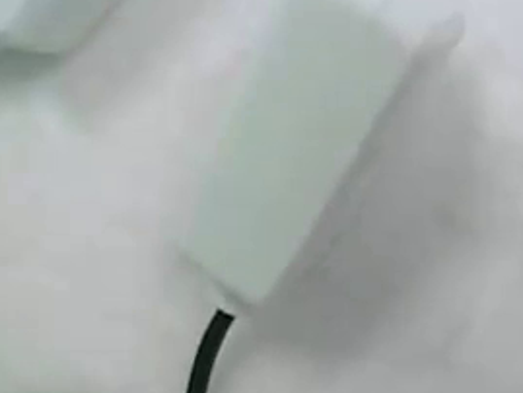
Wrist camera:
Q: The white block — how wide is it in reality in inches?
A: Just about 0.8 inches.
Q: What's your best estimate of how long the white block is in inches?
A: I'd say 1.9 inches.
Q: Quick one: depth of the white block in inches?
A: The depth is 5.3 inches.
